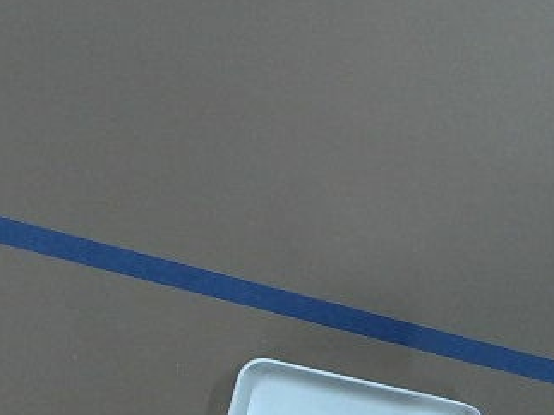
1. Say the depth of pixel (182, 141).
roughly 0.328 meters
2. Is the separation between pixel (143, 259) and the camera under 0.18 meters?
no
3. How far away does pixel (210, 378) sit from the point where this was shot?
roughly 0.324 meters
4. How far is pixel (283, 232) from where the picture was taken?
roughly 0.331 meters
